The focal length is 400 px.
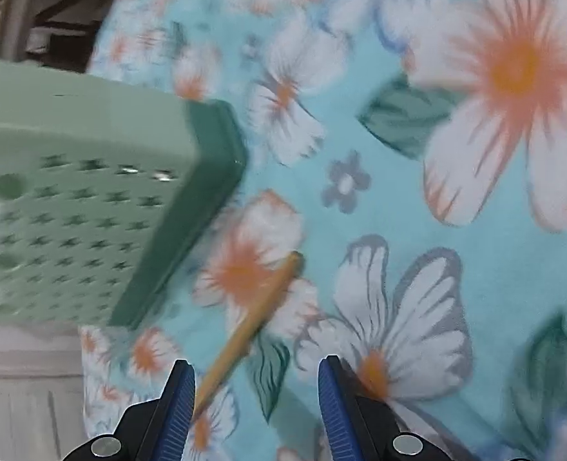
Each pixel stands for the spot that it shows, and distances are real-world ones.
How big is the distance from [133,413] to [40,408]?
177.6 cm

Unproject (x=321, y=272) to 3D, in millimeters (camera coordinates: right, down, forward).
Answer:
(12, 13, 120)

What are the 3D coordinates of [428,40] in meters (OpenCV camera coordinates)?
(0.039, -0.051, 0.092)

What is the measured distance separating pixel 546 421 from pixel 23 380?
1884 mm

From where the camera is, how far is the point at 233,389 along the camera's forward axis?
15.1 centimetres

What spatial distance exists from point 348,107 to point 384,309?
0.196 feet

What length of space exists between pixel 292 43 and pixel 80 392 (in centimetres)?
183.7

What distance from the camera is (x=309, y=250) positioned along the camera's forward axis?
0.125 meters

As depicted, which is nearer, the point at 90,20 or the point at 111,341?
the point at 111,341

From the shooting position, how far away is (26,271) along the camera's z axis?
17.8 cm

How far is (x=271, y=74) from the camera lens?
14.9 centimetres

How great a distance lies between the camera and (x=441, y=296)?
0.087 meters

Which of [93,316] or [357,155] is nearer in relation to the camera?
[357,155]

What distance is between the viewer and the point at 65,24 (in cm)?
161.1

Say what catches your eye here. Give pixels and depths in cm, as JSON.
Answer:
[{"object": "floral tablecloth", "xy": [504, 109], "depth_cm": 7.7}, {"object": "basket", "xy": [66, 212], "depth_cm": 15.7}]

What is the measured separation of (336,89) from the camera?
118mm

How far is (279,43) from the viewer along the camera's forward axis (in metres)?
0.144

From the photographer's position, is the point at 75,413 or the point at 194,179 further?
the point at 75,413
